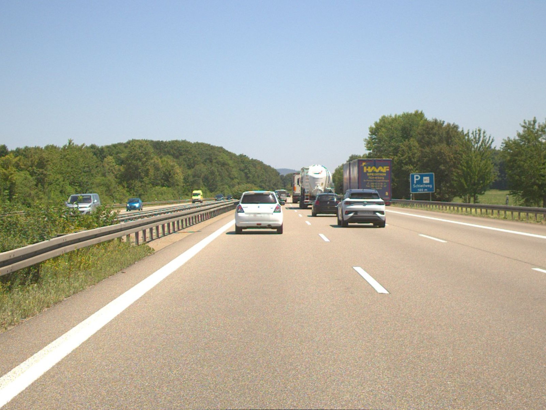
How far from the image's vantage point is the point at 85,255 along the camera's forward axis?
2069 centimetres

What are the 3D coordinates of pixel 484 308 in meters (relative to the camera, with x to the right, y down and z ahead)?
(2.76, 1.35, 15.27)

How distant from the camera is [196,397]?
8671mm

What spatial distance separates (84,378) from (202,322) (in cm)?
407

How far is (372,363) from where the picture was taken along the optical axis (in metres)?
10.4

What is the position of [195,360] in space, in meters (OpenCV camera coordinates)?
(-0.70, 1.39, 10.52)

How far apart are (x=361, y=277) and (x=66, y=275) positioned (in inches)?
206

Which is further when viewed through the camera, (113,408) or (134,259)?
(134,259)

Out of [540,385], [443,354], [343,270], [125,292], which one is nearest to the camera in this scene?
[540,385]

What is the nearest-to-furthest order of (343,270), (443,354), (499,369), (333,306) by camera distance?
(499,369) < (443,354) < (333,306) < (343,270)

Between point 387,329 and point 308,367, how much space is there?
294 cm

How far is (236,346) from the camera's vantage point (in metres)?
11.5

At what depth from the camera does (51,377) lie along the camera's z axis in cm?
962

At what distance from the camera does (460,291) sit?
17.9 meters

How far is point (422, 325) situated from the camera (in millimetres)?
13314

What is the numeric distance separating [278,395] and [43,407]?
174 cm

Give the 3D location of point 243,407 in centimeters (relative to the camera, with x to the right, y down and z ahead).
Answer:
(-21, 144, 836)

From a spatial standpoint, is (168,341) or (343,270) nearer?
(168,341)

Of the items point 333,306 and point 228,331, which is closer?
point 228,331

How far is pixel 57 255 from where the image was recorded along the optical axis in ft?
58.8

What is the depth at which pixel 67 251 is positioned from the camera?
739 inches

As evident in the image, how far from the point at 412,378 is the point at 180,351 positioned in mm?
2657

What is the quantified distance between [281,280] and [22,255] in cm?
563
